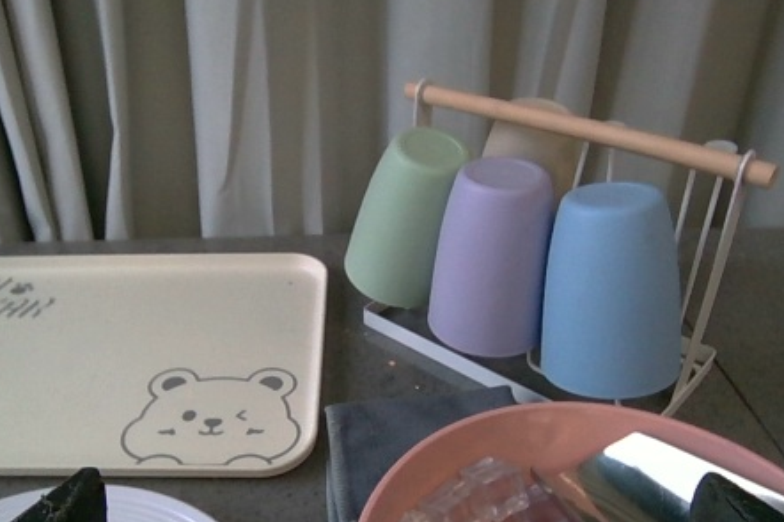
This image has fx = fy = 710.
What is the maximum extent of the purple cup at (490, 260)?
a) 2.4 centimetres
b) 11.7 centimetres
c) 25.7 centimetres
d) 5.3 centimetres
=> b
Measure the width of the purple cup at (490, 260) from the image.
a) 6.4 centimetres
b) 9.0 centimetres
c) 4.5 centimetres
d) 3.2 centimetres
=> a
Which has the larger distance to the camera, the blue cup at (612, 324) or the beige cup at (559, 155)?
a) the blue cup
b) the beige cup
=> b
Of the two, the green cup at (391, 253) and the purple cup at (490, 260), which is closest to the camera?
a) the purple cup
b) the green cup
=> a
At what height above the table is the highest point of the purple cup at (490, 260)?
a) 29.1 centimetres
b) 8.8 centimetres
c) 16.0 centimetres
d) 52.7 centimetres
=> c
